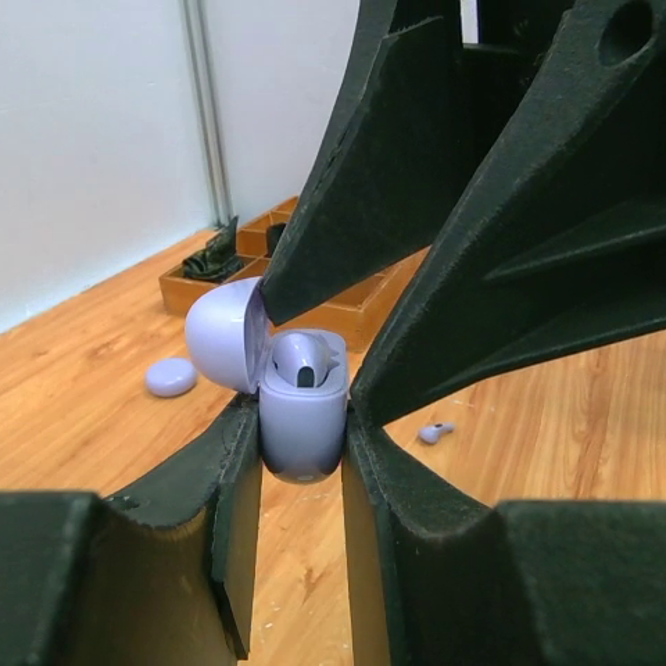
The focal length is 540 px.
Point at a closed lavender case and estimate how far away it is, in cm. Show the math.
Pixel: (172, 376)
Edges: (146, 378), (196, 378)
Size in the image = 196 - 146 = 50 px
True size ≈ 4.7 cm
Depth = focal length × true size / size in the image = 540 × 4.7 / 50 = 50.8 cm
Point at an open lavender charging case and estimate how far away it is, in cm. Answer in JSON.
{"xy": [304, 416], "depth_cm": 11.5}
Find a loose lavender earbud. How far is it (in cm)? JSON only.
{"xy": [436, 430], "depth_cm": 43.4}
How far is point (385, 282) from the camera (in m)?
0.59
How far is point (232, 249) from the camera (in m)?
0.65
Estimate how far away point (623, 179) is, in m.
0.11
